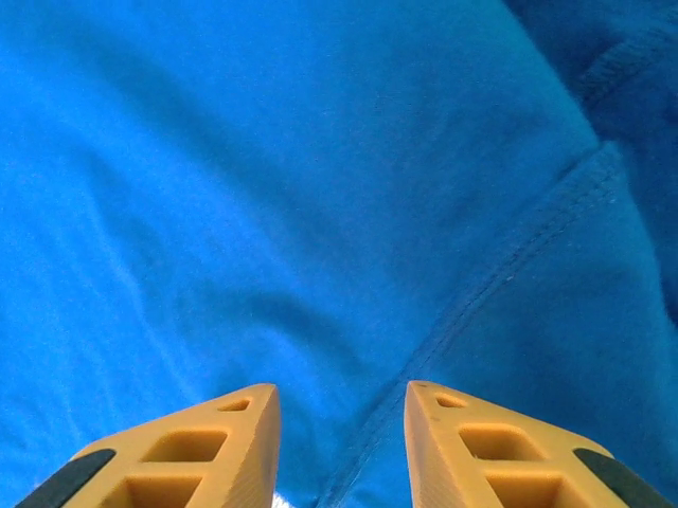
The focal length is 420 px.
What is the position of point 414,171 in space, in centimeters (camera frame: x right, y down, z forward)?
(2.0, -2.2, 11.5)

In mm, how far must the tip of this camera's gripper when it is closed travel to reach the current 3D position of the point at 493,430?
34

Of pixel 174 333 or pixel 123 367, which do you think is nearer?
pixel 174 333

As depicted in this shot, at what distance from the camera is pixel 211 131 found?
14.6 centimetres

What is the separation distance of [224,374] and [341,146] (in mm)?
102

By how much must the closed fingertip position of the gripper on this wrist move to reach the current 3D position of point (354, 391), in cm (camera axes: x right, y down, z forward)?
(0.4, 1.1, 4.2)

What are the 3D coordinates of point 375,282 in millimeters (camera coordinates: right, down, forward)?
(11, 9, 126)

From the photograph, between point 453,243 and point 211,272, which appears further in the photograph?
point 211,272

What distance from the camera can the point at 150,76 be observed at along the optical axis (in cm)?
15.6

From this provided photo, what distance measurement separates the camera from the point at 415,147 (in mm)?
113

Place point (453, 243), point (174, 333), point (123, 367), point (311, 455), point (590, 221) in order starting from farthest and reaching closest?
point (123, 367) > point (174, 333) > point (311, 455) > point (453, 243) > point (590, 221)

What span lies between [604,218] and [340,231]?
0.069 m

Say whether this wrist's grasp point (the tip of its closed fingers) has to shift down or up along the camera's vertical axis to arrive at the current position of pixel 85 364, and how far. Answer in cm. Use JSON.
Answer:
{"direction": "down", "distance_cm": 2.4}

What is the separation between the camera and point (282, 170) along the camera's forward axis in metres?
0.134

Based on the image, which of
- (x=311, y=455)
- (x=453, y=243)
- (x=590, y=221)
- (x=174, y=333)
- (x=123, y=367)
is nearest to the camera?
(x=590, y=221)

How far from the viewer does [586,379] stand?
98mm

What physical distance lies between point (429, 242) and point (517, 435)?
0.183 ft

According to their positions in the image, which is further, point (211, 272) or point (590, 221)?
point (211, 272)

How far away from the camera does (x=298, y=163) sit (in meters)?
0.131

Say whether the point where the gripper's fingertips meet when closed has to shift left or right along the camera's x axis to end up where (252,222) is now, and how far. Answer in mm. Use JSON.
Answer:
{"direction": "left", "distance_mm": 31}

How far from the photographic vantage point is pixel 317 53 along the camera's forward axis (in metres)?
0.120

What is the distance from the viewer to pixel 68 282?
0.686ft

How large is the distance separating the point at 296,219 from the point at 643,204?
0.092 metres

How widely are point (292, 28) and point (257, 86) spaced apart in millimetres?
21

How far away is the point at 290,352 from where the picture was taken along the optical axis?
14.6cm

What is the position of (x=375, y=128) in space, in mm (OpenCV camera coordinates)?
(10, -35, 117)

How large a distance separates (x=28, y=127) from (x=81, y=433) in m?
0.168
